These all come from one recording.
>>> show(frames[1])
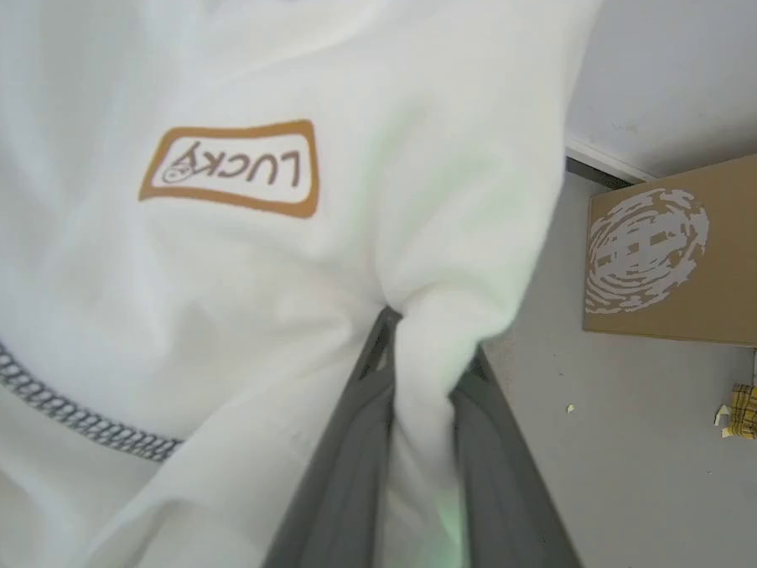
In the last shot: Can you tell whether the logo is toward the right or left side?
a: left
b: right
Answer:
b
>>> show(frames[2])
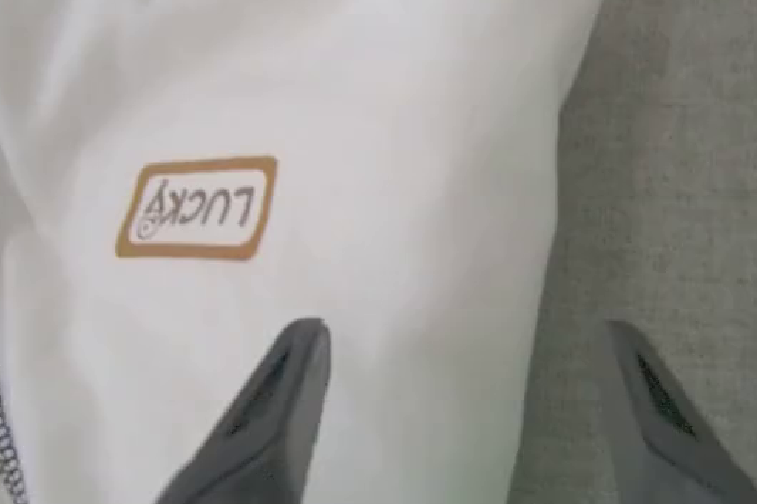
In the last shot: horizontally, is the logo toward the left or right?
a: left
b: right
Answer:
a
